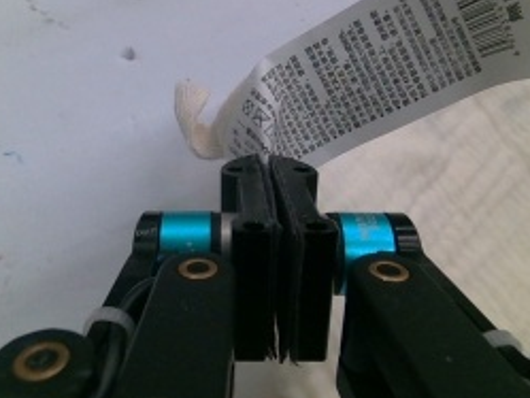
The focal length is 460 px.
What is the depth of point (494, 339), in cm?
6.3
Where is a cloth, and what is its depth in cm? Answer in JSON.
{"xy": [524, 177], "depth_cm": 17.5}
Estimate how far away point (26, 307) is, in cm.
12.7
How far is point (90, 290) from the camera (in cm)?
13.2
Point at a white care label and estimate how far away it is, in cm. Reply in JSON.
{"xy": [437, 41], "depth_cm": 9.9}
